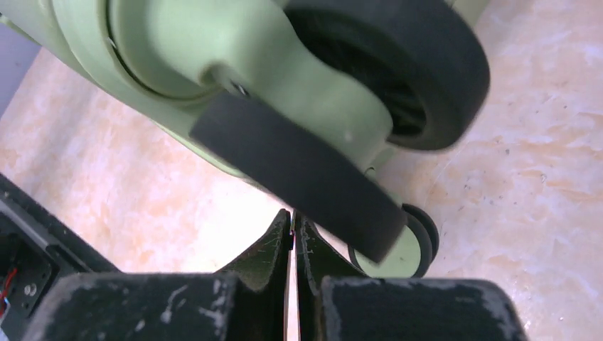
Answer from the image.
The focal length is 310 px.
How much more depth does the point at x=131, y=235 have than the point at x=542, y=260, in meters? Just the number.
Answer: 0.15
